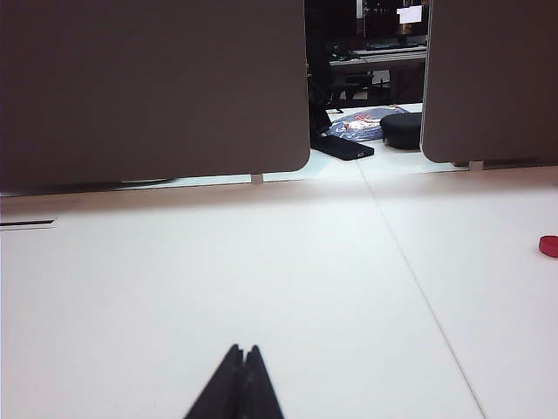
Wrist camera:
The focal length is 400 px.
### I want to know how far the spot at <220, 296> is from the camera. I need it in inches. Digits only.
16.5

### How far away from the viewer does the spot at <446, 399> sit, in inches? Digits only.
11.2

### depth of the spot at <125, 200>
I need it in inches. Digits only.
27.7

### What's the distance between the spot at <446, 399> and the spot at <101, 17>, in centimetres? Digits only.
65.9

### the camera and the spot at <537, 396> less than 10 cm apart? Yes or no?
No

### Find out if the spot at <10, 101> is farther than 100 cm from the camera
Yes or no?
No

